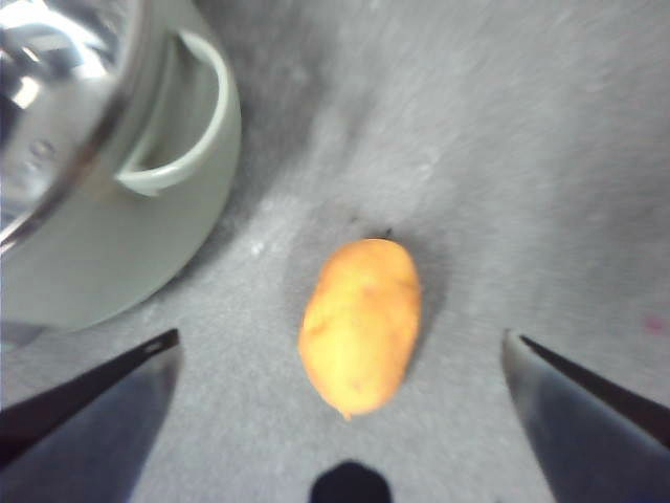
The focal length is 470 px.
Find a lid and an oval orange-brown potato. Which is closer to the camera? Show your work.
Lid: pixel (68, 51), depth ≈ 29.4 cm
Oval orange-brown potato: pixel (359, 330), depth ≈ 23.6 cm
Comparison: 23.6 < 29.4
Closer: oval orange-brown potato
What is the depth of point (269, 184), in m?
0.318
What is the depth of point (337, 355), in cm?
23.6
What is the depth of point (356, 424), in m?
0.281
